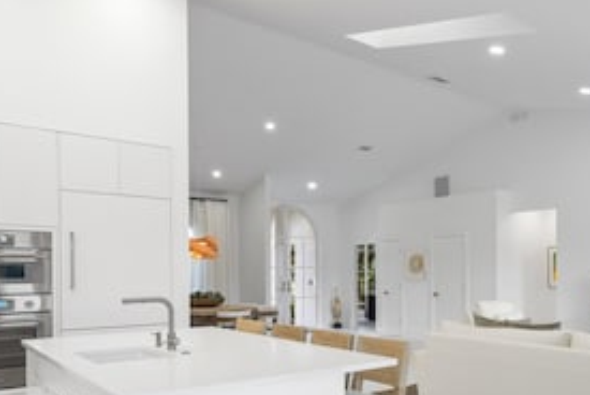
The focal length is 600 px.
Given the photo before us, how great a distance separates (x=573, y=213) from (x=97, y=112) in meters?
6.12

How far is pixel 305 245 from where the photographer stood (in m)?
12.8

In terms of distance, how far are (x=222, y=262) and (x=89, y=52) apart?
6.87 meters

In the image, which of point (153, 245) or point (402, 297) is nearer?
point (153, 245)

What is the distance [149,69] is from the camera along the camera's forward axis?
196 inches

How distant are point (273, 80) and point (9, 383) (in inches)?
181

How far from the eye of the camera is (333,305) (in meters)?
12.1

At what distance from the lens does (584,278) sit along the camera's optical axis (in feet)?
24.8

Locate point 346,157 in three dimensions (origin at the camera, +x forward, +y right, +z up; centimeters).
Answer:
(993, 89, 60)

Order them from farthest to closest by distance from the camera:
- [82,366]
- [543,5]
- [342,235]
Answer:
[342,235]
[543,5]
[82,366]

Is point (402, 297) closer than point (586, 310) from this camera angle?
No

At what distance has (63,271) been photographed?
4.41 m

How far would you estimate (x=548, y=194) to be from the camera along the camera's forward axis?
27.0 ft

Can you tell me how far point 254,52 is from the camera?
703 cm

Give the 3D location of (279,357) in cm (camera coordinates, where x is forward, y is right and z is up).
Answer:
(248, -5, -67)

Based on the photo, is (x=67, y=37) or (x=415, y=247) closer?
(x=67, y=37)

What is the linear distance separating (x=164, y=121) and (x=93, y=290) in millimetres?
1406

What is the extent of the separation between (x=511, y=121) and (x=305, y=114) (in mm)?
3100

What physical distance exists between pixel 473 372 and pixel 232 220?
24.5 ft

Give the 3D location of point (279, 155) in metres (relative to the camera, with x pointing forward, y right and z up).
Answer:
(9.79, -0.17, 0.61)

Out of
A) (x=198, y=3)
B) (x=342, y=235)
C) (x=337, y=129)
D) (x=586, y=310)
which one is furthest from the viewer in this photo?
(x=342, y=235)

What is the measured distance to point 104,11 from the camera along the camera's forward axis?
4.83 m

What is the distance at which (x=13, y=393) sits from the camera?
418 centimetres
